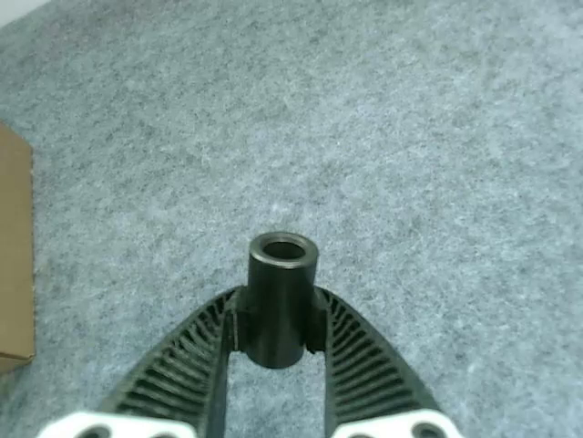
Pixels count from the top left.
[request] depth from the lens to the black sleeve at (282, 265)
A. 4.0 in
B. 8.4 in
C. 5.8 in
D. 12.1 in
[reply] A
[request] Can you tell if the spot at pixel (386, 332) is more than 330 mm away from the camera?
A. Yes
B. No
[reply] B
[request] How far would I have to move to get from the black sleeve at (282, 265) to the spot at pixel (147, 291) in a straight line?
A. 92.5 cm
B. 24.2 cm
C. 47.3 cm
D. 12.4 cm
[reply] D
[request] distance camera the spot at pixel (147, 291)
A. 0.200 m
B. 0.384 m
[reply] A
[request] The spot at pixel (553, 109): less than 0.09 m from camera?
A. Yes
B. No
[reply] B
